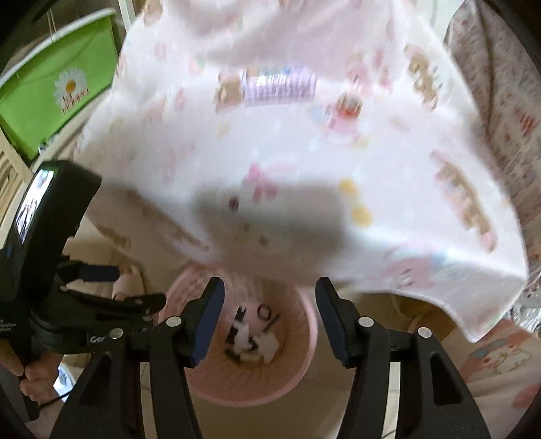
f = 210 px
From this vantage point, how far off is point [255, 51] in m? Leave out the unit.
0.185
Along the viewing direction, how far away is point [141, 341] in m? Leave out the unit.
0.064
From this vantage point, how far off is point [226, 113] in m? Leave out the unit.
0.176
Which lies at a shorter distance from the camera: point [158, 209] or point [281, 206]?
point [281, 206]
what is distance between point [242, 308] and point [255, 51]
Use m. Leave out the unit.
0.507
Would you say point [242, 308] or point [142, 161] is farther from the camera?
point [242, 308]
